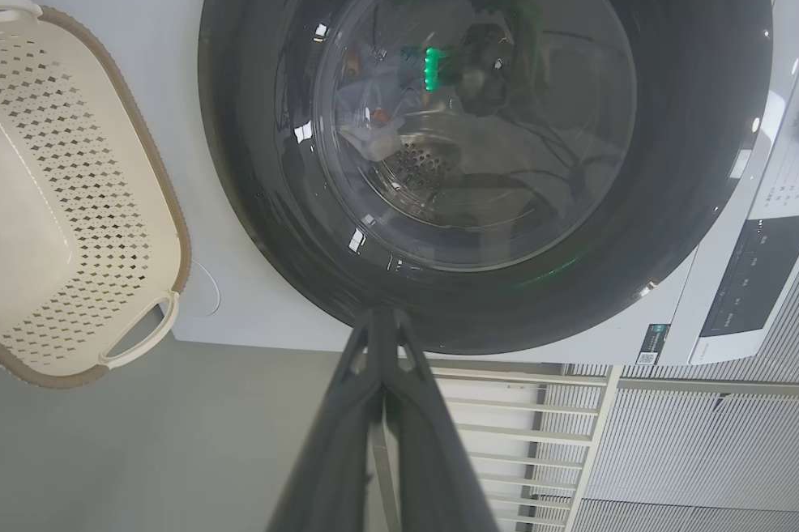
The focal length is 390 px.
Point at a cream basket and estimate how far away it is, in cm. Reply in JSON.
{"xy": [32, 236], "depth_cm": 40.8}
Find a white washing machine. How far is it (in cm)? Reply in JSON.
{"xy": [525, 149], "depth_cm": 36.6}
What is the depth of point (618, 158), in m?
0.334
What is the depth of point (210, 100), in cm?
34.7
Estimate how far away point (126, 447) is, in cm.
50.9
